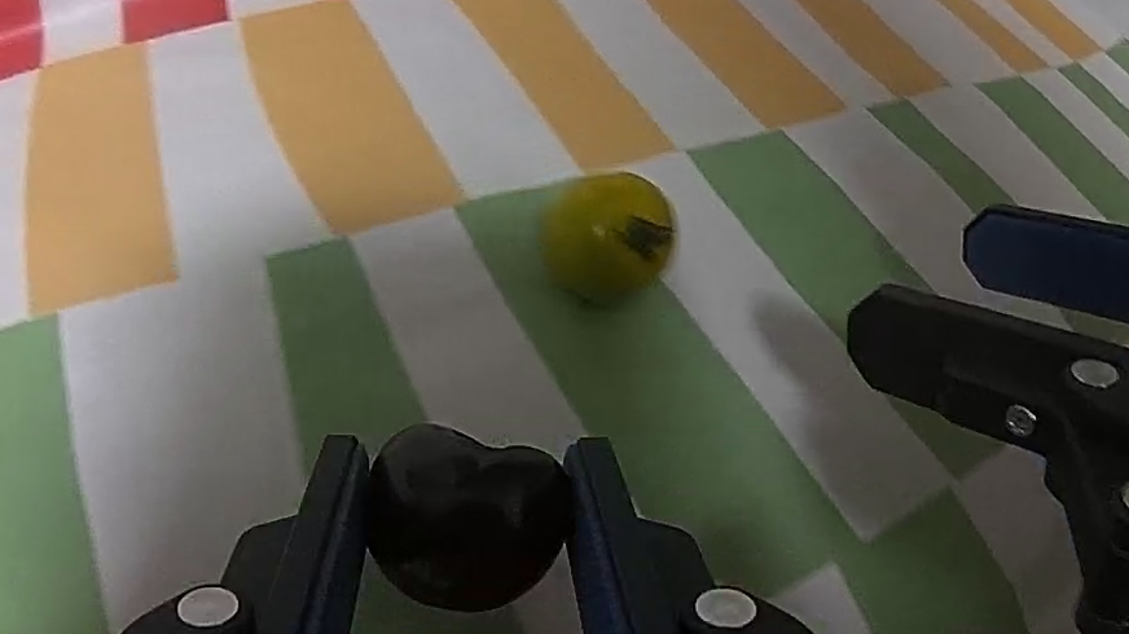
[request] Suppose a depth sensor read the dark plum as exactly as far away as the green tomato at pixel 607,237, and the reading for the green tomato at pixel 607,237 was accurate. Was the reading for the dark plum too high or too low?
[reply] too high
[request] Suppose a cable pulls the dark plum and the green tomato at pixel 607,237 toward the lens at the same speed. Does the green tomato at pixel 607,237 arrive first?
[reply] no
